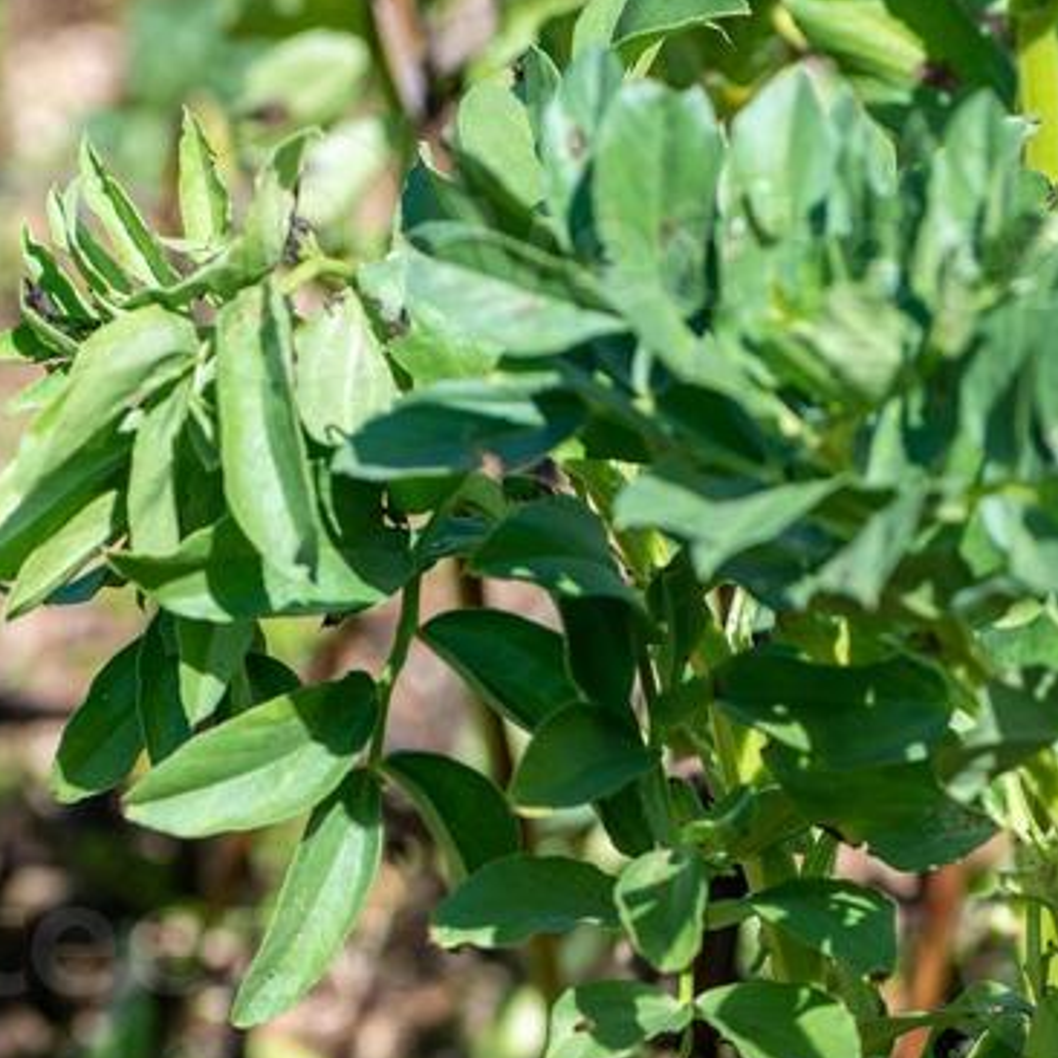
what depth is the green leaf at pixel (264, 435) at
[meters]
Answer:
It's about 1.004 m away.
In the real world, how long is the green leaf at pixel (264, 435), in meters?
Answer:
I make the green leaf at pixel (264, 435) about 0.064 m.
